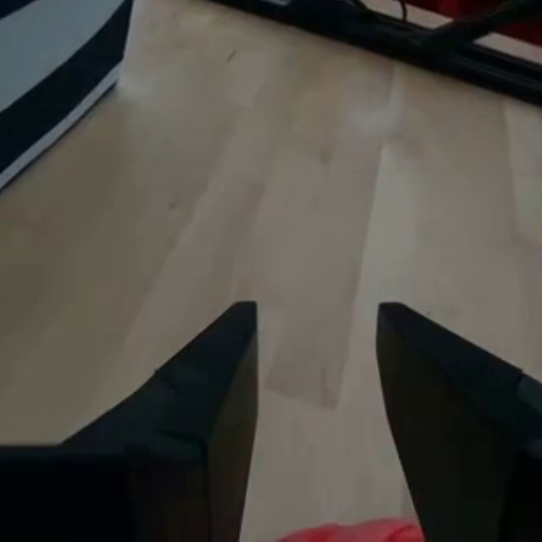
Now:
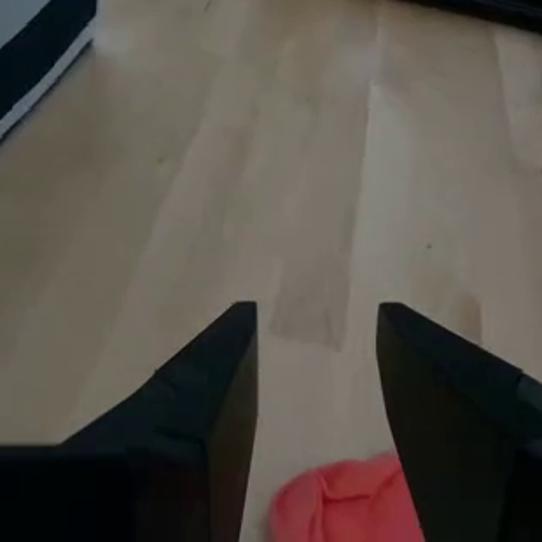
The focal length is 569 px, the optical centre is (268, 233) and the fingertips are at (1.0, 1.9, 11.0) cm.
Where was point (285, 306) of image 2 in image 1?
[285, 360]
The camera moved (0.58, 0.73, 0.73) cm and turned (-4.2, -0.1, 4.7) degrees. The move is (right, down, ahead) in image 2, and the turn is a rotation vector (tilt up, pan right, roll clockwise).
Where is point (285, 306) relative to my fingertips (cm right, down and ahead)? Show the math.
Match in image 1: (285, 360)
Lens distortion: small
With the camera's turn undone = (285, 360) rotated by (4.2, 0.1, -4.7) degrees = (294, 315)
Disparity in x = 294 - 285 = 9 px, too small to triangulate
Depth ≈ 34.0 cm
Right of the camera = (x - centre x) · depth / focal length = (285 - 268) · 34.0 / 569 = 1.0 cm
Down from the camera = (y - centre y) · depth / focal length = (306 - 233) · 34.0 / 569 = 4.4 cm
From the fingertips = (right, down, depth) - fingertips = (1.0, 4.4, 34.0) - (1.0, 1.9, 11.0) = (0.0, 2.5, 23.0) cm
If I closed now, would that point be between the fingertips? no
